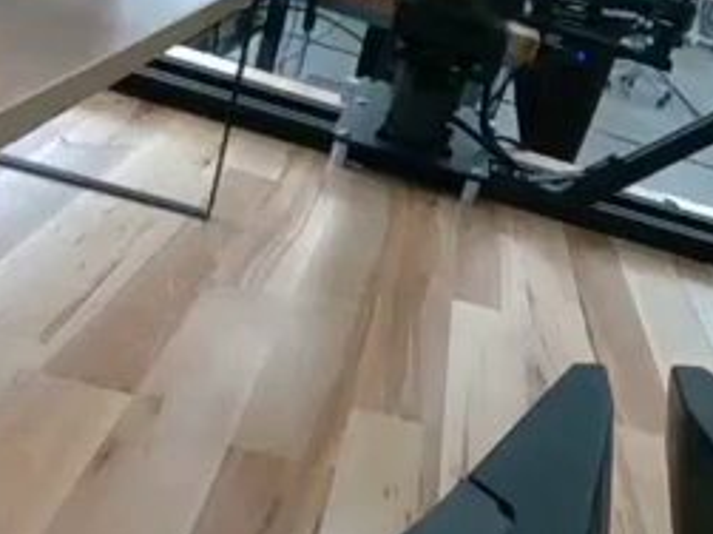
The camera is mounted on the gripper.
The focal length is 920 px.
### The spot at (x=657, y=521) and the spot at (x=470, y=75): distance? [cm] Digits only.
43.2

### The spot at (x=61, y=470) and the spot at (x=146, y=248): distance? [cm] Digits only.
20.2

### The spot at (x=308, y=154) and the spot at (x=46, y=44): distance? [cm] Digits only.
44.8

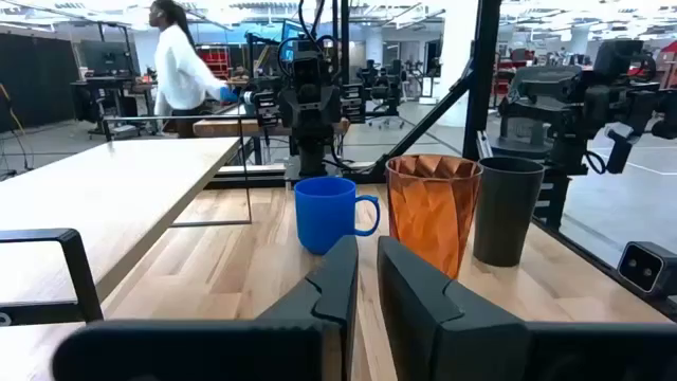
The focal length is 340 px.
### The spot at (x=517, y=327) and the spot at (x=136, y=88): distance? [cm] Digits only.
544.0

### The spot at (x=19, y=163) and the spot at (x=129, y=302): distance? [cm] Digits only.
481.4

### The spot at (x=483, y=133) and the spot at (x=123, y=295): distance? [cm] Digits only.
74.1

